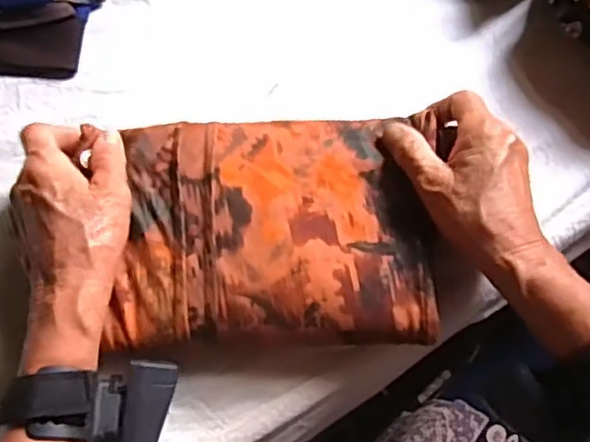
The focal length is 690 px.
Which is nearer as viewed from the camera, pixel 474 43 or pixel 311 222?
pixel 311 222

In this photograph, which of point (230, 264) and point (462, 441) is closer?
point (230, 264)

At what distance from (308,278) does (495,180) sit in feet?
0.41

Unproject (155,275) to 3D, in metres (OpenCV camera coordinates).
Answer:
(-0.085, 0.033, 0.421)

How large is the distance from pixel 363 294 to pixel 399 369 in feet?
0.27

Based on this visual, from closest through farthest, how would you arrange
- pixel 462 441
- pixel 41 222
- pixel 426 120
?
pixel 41 222 → pixel 426 120 → pixel 462 441

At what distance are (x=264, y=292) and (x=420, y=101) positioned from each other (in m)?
0.19

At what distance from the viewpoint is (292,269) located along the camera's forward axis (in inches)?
16.26

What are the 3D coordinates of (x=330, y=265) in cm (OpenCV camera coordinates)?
(2.1, 2.7, 41.4)

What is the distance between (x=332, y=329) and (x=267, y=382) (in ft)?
0.20

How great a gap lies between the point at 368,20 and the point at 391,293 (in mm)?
222

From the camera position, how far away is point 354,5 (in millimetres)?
522

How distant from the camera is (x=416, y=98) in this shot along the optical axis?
19.40 inches

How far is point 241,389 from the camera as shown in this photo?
437mm

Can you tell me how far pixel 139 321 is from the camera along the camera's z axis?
0.42m

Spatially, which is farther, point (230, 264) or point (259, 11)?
point (259, 11)

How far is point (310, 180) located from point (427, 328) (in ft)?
0.38

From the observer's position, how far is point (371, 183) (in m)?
0.44

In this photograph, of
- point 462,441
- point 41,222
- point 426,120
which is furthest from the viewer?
point 462,441

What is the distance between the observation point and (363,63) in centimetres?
50.6

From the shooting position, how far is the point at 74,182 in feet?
1.33

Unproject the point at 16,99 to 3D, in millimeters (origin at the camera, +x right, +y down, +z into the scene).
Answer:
(-203, -89, 500)

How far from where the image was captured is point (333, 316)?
1.336 feet
